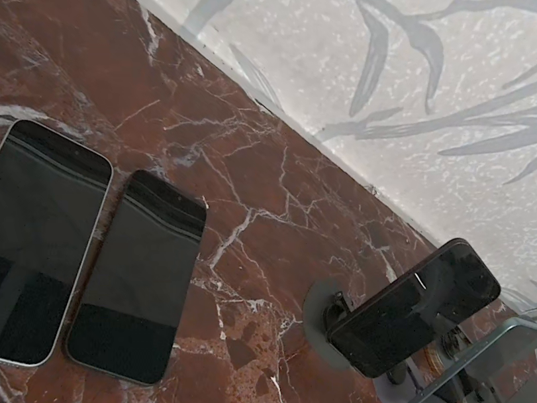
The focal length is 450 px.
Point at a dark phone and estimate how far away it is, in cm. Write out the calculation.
Pixel: (440, 293)
Opposite edges: (348, 358), (482, 262)
Size in the image = √((482 - 348)² + (358 - 262)²) = 165 px
Physical size ≈ 14.4 cm
Distance = focal length · physical size / size in the image = 450 · 14.4 / 165 = 39.3 cm
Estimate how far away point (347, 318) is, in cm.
39.8
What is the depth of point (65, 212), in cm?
30.6
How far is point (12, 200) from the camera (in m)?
0.29
